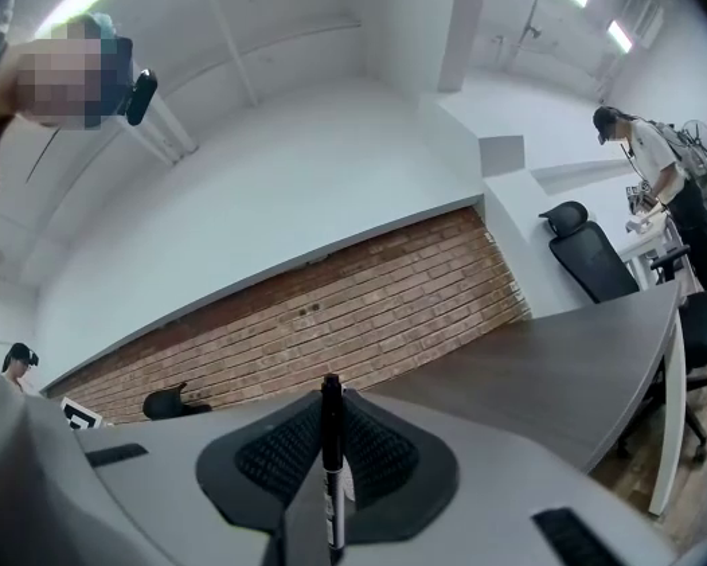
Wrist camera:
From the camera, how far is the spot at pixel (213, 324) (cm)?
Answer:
Roughly 98.2 cm.
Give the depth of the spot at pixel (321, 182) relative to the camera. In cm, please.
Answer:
Roughly 106.3 cm.
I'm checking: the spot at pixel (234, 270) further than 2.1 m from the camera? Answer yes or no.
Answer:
No.
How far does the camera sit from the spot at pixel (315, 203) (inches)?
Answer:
Roughly 40.1 in.
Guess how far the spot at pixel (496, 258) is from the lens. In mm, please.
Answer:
Roughly 1038 mm.
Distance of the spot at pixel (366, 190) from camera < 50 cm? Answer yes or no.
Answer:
No.
